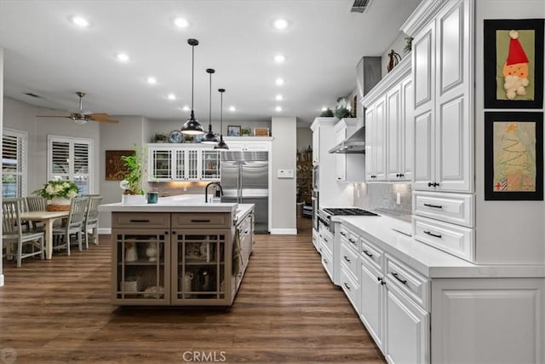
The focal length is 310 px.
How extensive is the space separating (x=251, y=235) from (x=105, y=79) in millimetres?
3529

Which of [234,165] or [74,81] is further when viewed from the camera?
[234,165]

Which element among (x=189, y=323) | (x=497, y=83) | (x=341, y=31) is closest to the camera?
(x=497, y=83)

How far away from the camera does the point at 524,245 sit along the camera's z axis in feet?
5.06

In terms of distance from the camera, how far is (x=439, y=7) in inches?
73.4

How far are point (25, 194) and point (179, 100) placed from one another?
12.8 ft

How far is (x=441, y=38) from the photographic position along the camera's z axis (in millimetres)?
1862

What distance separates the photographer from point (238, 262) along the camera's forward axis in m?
3.12

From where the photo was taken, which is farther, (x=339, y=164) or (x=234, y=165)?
(x=234, y=165)

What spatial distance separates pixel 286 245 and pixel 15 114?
6.18 metres

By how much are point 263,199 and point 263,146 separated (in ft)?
4.26

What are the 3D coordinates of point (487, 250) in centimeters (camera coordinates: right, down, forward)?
(109, 34, 154)

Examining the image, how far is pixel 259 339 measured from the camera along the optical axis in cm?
251

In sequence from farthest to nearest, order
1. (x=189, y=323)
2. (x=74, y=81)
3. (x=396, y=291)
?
(x=74, y=81) > (x=189, y=323) > (x=396, y=291)

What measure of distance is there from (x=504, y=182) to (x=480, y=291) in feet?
1.84

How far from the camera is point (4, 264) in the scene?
474 cm

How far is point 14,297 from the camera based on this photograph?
3.40 meters

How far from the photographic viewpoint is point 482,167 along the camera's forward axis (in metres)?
1.56

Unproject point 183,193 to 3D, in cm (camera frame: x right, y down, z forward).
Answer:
(-232, 29, 798)

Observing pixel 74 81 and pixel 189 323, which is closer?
pixel 189 323

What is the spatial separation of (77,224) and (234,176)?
10.9ft

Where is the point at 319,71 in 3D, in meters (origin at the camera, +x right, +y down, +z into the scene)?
(0.71, -1.67, 4.62)

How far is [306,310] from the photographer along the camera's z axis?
3049 millimetres
